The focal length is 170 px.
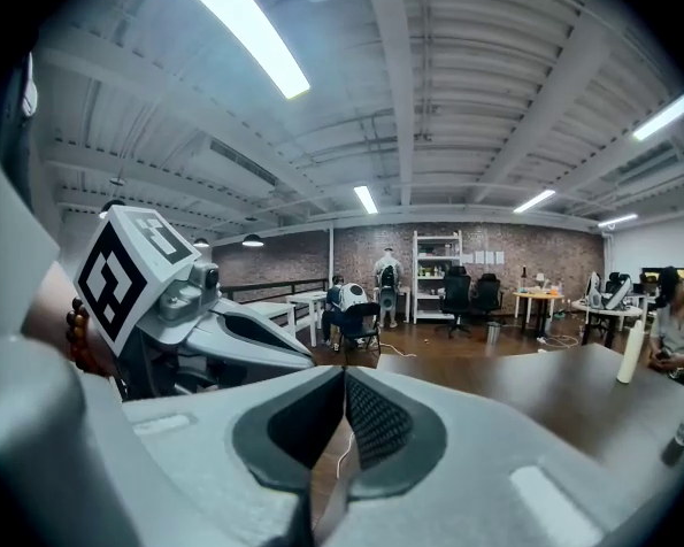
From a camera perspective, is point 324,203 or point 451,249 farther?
point 324,203

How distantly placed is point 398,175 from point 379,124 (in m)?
1.311

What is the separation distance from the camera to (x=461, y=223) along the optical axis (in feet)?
11.930

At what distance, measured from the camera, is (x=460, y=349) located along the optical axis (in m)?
2.162

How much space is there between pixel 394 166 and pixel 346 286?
7.494 ft

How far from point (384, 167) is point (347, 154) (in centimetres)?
72.3

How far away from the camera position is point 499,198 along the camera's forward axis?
3162mm

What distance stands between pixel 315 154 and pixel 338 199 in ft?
5.540

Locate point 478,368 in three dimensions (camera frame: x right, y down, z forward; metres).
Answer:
(0.513, 0.353, 0.498)

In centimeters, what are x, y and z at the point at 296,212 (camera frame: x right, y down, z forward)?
(-119.9, -160.9, 434.9)

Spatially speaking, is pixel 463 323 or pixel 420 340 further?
pixel 463 323

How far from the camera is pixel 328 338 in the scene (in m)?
2.558

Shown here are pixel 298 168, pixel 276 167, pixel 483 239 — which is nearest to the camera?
pixel 276 167

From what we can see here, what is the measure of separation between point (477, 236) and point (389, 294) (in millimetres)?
2699

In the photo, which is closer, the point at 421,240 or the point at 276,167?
the point at 276,167

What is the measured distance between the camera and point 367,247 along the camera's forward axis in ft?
14.239

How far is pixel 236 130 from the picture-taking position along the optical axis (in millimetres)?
1562

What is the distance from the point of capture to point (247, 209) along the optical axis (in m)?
3.768

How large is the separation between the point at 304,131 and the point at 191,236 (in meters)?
4.827

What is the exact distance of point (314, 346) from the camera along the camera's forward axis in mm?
2533

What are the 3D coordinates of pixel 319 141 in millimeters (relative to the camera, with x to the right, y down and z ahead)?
(-332, -1884, 2152)

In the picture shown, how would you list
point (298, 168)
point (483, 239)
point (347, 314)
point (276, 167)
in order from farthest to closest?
1. point (483, 239)
2. point (298, 168)
3. point (276, 167)
4. point (347, 314)

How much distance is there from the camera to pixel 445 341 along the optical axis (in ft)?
8.184
